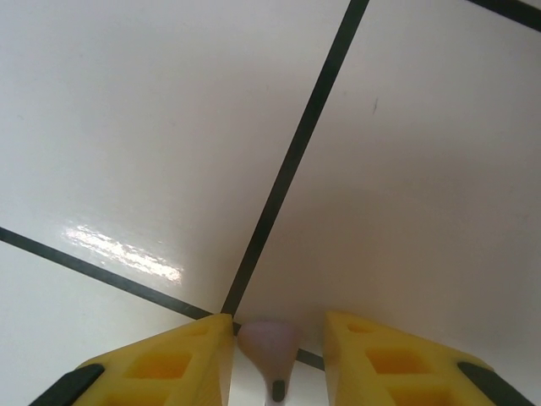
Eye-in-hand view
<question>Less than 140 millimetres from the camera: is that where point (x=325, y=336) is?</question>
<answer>Yes</answer>
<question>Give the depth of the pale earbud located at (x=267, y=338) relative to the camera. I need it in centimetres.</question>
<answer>Its depth is about 8.7 centimetres.</answer>
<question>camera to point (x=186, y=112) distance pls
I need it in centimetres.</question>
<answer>Close to 8.2 centimetres.</answer>
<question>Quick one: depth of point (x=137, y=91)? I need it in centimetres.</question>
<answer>It's roughly 8.2 centimetres from the lens.</answer>
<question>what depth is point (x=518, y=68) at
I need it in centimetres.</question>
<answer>7.5 centimetres, roughly.</answer>
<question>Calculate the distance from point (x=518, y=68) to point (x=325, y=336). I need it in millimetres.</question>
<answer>My estimate is 79 millimetres.</answer>
